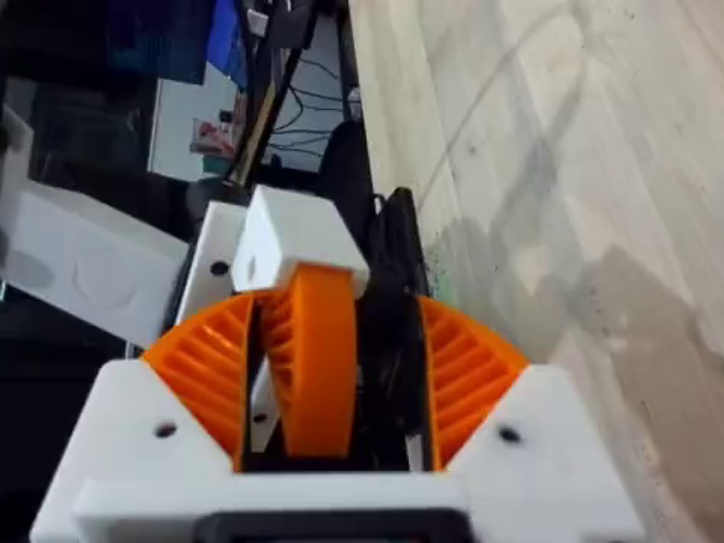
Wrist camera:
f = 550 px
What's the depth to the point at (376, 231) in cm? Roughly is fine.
51 centimetres
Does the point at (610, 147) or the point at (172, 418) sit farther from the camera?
the point at (610, 147)
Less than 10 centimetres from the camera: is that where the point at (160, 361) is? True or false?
false
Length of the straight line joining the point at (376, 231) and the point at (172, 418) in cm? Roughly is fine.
38 centimetres
